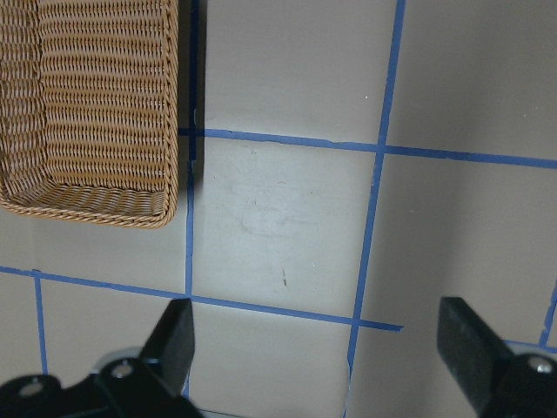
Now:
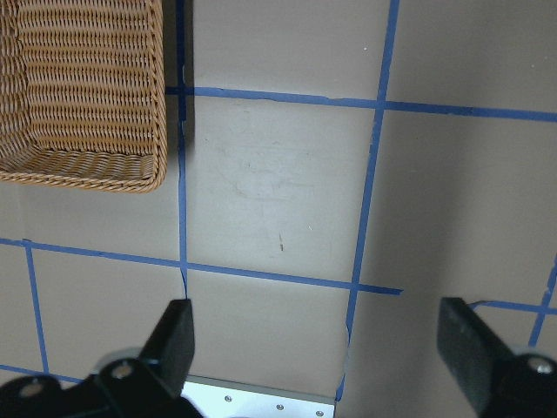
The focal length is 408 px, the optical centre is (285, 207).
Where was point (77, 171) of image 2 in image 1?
[90, 206]
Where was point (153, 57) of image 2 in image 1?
[168, 103]
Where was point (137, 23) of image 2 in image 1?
[153, 69]
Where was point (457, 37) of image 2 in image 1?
[453, 87]
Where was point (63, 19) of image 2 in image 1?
[84, 64]
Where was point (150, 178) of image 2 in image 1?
[160, 215]
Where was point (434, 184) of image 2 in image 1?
[433, 224]
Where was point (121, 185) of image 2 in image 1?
[132, 221]
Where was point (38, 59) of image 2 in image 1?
[58, 100]
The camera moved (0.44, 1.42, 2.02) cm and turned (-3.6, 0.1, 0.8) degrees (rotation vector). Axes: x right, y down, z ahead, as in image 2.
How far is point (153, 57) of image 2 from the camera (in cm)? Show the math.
Same point in image 1: (168, 103)
Lens distortion: small
Corrected for the turn = (168, 103) rotated by (3.6, -0.1, -0.8) degrees = (163, 77)
Disparity in y = 77 − 57 = 20 px
Pixels from centre = 77 − 207 = -130 px
Depth = (focal length × move down − pixels from centre × move ahead) / disparity = (408 × 1.42 − (-130) × 2.02) / 20 = (579.36 − (-262.6)) / 20 = 841.96 / 20 = 42.1 cm
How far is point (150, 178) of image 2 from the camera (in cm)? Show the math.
Same point in image 1: (160, 215)
Lens distortion: small
Corrected for the turn = (160, 215) rotated by (3.6, -0.1, -0.8) degrees = (159, 191)
Disparity in y = 191 − 178 = 13 px
Pixels from centre = 191 − 207 = -16 px
Depth = (focal length × move down − pixels from centre × move ahead) / disparity = (408 × 1.42 − (-16) × 2.02) / 13 = (579.36 − (-32.32)) / 13 = 611.68 / 13 = 47.1 cm
